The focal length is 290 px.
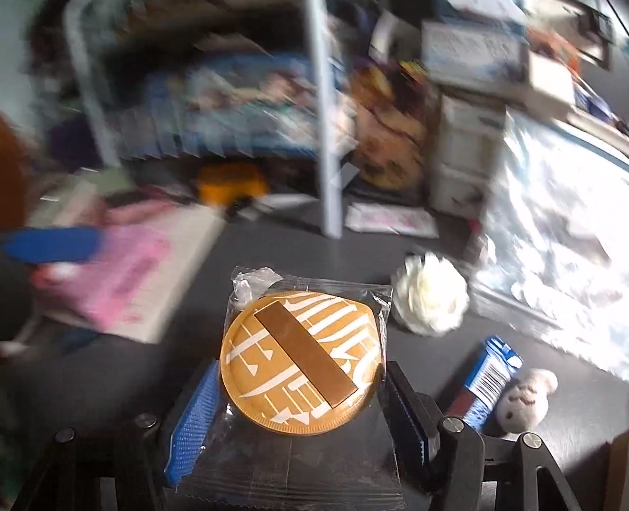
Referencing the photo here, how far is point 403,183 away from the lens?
0.308 m

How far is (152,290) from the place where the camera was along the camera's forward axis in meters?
0.232

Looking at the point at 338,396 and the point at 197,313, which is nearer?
the point at 338,396

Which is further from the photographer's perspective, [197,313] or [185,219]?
[185,219]

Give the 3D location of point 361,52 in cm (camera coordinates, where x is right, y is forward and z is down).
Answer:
(5.5, 26.3, -22.3)

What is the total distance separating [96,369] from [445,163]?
1.208 ft

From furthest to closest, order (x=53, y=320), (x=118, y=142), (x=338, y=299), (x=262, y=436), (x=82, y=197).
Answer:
(x=118, y=142) > (x=82, y=197) > (x=53, y=320) > (x=338, y=299) > (x=262, y=436)

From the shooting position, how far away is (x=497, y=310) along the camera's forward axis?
7.40 inches

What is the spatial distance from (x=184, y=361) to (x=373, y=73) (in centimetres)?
30.4

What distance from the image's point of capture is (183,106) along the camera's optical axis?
0.935 feet

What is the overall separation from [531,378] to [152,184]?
435 millimetres

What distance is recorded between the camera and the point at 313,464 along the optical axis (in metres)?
0.083

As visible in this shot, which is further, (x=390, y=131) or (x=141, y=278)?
(x=390, y=131)

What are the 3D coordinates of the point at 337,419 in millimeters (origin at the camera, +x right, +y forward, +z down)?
(9, 92, 57)

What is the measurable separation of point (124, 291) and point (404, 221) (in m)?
0.273

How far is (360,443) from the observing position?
89 millimetres

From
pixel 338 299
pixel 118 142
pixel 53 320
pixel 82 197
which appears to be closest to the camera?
pixel 338 299

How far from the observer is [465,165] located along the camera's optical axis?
25.9cm

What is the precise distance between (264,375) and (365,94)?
276 millimetres

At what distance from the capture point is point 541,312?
0.175 meters

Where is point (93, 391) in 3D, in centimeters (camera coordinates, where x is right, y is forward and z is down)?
(-16.6, 15.7, 9.8)

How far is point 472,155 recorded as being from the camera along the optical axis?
0.812ft

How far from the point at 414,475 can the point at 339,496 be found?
0.112 feet
